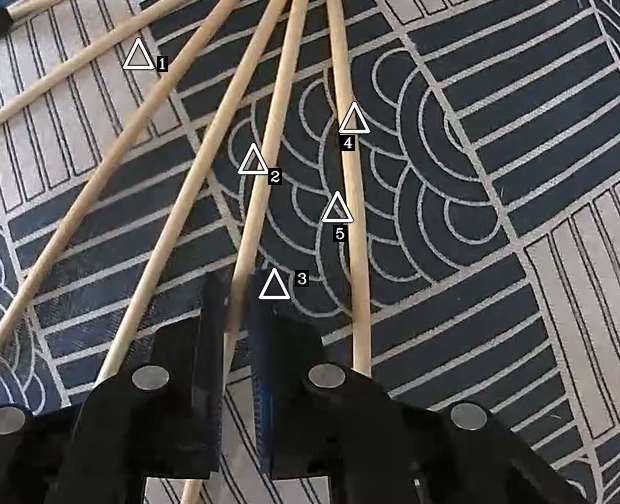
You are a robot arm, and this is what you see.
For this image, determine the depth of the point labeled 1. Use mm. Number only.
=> 138
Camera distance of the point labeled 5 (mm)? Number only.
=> 135
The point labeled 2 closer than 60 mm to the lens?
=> no
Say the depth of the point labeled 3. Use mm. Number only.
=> 135
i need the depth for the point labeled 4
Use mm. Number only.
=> 134
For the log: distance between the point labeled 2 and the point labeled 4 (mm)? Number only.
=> 33
